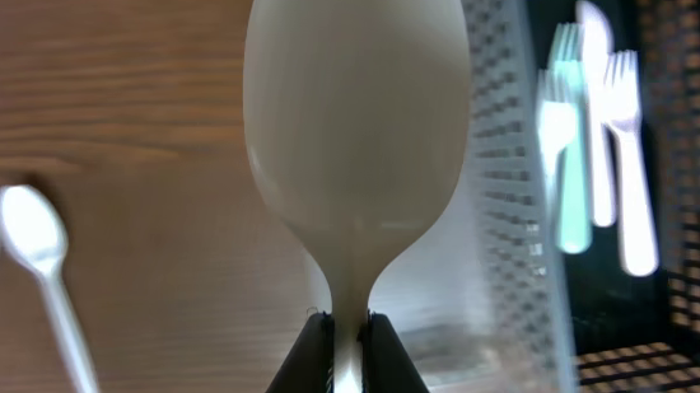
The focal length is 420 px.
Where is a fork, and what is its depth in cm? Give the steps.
Location: (637, 225)
Edges: (617, 53), (640, 274)
Apparent span = √((640 − 617)² + (274 − 53)²) = 222 px
True span ≈ 15.9 cm
Depth = focal length × true span ÷ apparent span = 420 × 15.9 ÷ 222 = 30.1 cm
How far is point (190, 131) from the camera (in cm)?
29.8
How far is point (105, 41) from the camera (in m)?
0.294
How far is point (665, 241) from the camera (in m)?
0.288
